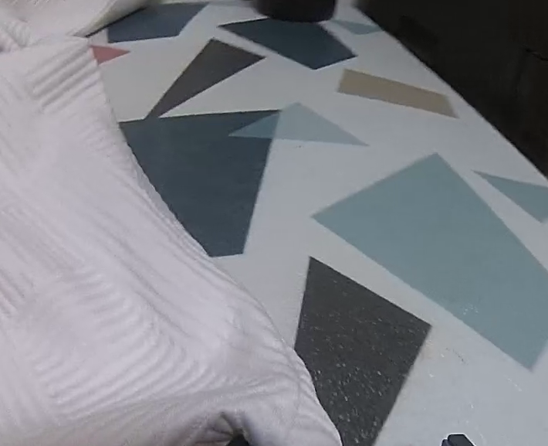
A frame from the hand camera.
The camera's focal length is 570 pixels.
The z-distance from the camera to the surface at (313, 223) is twenty-eight centimetres.
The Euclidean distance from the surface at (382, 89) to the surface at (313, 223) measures nineteen centimetres.
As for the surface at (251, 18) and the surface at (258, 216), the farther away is the surface at (251, 18).
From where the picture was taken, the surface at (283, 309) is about twenty-three centimetres away.
